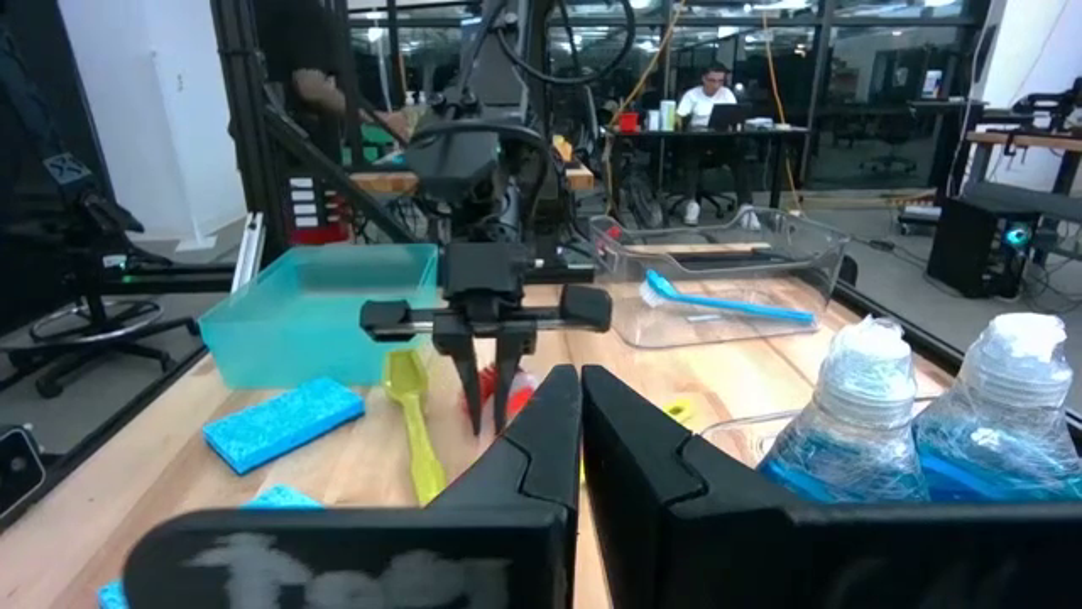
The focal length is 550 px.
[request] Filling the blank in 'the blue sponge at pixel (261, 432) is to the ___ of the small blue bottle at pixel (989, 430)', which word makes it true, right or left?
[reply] left
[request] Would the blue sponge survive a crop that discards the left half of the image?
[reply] no
